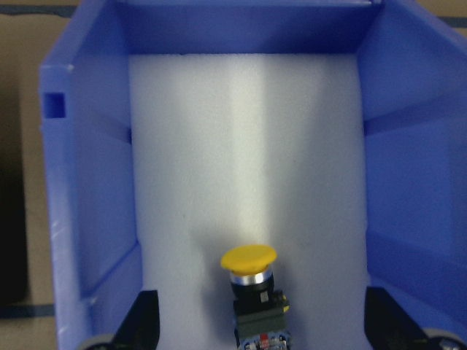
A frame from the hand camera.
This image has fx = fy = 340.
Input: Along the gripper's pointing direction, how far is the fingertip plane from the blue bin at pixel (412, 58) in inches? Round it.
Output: Close to 2 inches.
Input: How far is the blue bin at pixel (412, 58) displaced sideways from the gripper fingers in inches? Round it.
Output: Roughly 4 inches right for the blue bin at pixel (412, 58).
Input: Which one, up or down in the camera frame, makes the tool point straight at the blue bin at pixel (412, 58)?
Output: In the picture, up.
